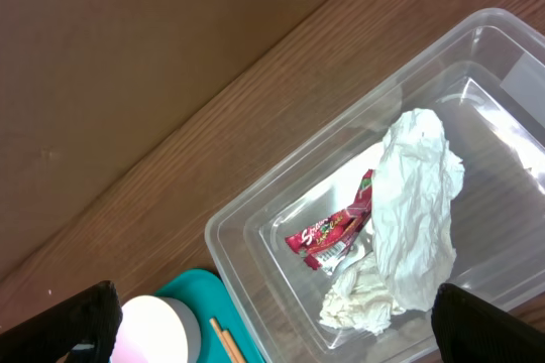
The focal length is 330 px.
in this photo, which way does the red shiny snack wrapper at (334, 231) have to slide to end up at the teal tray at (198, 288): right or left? left
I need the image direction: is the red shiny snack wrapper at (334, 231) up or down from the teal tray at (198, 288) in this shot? up
